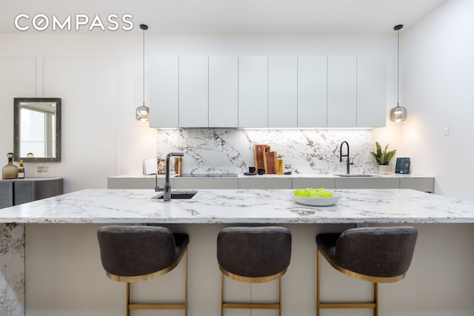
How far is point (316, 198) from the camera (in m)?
1.517
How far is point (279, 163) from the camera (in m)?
3.547
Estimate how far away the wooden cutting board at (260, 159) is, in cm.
362.3
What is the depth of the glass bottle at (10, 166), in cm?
339.1
